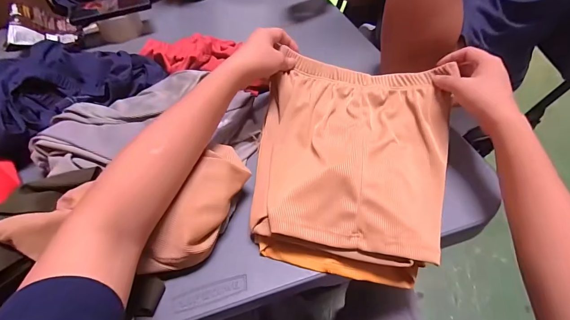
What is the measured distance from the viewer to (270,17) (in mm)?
778

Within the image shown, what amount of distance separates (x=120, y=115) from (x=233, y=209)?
0.22m

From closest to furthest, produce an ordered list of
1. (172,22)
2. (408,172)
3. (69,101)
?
(408,172) < (69,101) < (172,22)

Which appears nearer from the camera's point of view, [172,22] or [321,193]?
[321,193]

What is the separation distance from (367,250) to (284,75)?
0.832ft

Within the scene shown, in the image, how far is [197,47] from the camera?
1.626ft

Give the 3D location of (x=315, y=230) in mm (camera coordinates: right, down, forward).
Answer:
(31, 72, 304)

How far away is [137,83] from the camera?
0.48 m

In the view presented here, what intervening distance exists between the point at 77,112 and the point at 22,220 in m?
0.18

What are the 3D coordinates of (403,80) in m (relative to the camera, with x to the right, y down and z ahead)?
(0.160, -0.109, 0.406)

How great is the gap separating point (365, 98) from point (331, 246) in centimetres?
19.8

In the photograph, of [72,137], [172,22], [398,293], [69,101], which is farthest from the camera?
[172,22]

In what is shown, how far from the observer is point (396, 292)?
20.22 inches

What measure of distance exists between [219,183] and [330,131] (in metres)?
0.15

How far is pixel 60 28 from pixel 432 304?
121.4 centimetres

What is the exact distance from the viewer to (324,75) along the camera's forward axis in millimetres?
423

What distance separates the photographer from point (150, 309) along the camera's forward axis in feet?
0.96

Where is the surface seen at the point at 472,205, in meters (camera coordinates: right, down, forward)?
(0.222, 0.053, 0.354)

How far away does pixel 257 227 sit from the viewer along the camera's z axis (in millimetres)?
318

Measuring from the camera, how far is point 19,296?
0.605 ft

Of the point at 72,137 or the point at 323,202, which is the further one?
the point at 72,137

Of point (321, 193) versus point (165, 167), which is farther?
point (321, 193)

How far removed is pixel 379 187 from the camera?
31.8 cm
